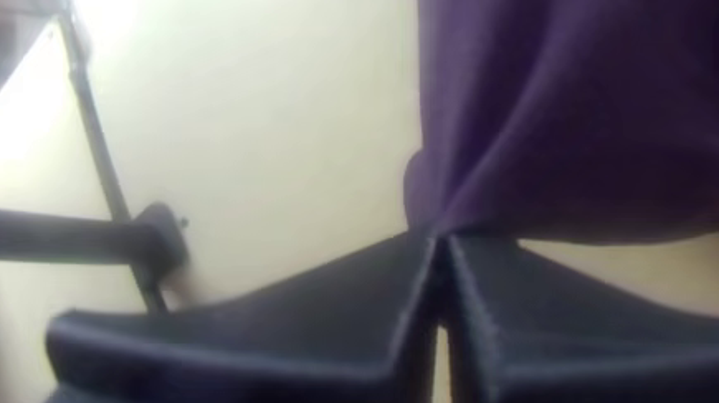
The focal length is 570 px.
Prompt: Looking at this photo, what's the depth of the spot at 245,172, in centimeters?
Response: 34.1cm

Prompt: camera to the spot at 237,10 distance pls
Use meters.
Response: 0.354m

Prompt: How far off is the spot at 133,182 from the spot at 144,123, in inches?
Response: 1.7in

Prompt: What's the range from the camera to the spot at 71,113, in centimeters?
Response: 42.8cm

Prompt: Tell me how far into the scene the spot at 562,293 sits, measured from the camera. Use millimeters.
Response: 64mm

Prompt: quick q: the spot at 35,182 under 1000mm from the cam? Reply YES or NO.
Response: YES

